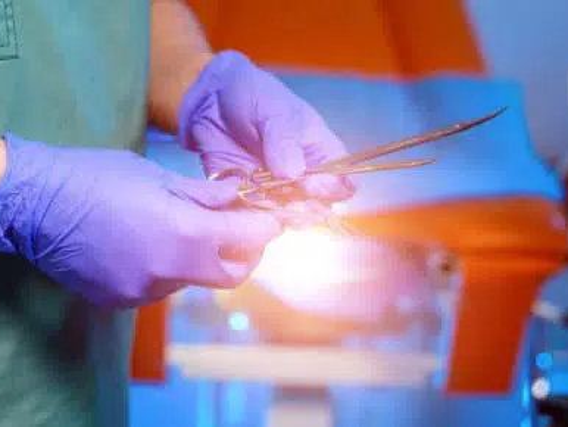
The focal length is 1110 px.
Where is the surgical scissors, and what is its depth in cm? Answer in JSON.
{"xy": [340, 167], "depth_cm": 67.8}
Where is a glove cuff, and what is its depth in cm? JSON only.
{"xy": [12, 199], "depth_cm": 67.3}
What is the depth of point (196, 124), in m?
0.897
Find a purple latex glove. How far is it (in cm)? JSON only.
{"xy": [118, 223], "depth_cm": 70.0}
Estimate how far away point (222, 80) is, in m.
0.874
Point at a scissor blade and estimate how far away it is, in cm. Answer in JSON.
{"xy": [409, 142], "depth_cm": 64.7}
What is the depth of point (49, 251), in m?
0.699
